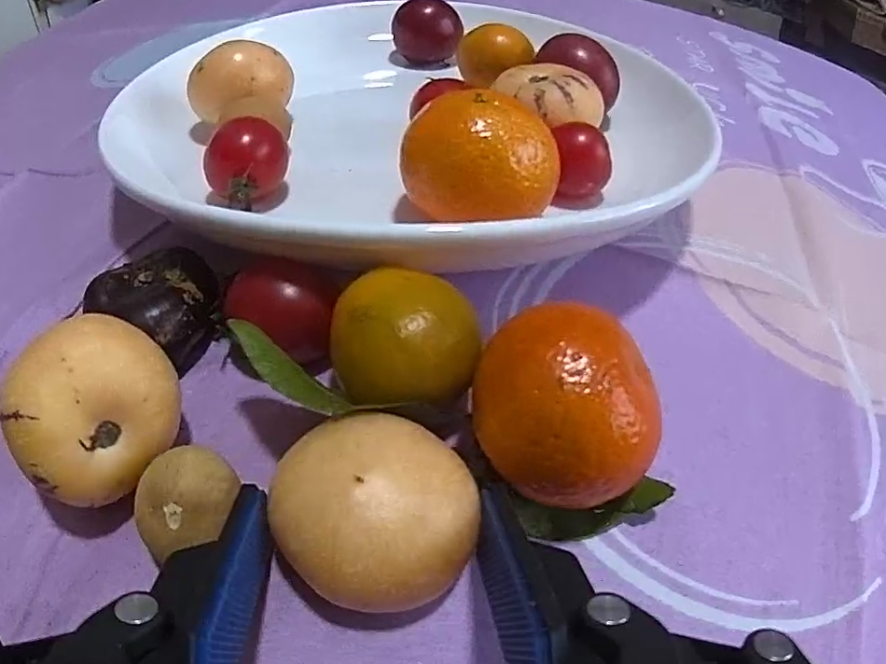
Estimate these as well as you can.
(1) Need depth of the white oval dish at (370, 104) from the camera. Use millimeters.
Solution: 262
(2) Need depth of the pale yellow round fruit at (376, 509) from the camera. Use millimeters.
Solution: 102
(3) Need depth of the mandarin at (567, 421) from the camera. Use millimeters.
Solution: 109
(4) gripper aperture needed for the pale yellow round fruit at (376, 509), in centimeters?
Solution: 4.2
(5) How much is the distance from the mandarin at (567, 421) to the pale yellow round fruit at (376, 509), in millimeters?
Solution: 42
